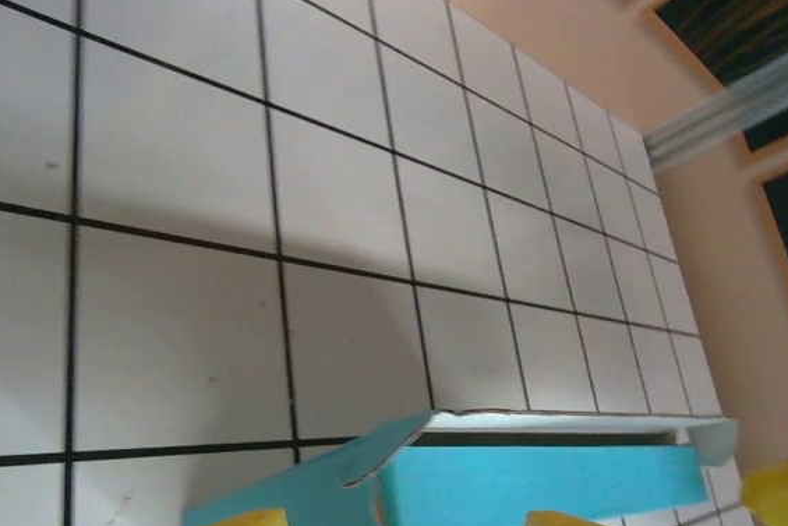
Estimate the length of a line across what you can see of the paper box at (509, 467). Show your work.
Physical size ≈ 25.8 cm
Opposite edges: (185, 519), (737, 431)
Apparent size = √((737 − 185)² + (519 − 431)²) = 559 px
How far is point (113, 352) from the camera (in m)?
0.230
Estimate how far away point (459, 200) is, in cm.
42.9
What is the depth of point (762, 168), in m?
0.693
